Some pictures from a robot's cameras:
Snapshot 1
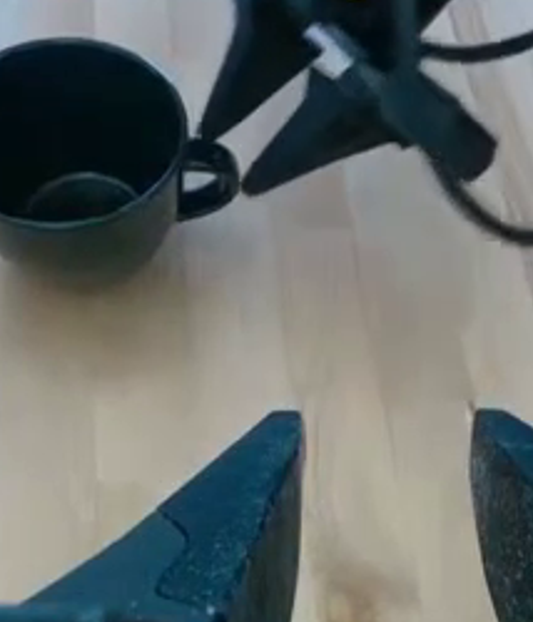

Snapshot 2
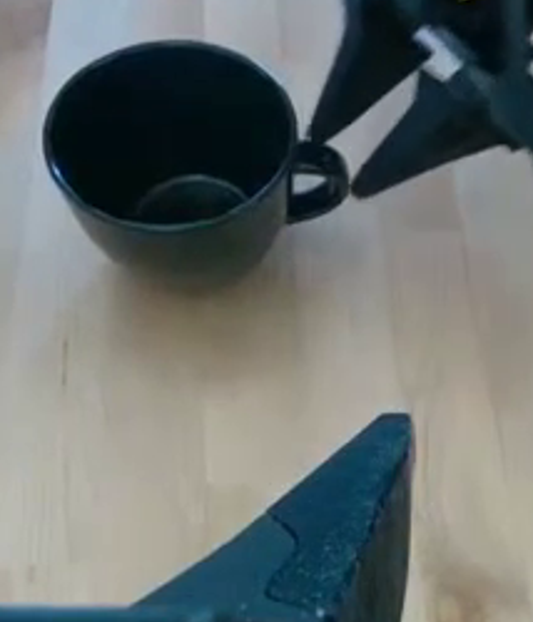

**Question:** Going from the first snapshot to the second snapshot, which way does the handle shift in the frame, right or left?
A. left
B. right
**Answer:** B.

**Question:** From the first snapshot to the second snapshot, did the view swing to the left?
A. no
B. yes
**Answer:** B.

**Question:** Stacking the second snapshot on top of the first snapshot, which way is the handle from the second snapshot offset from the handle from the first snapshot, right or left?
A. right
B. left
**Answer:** A.

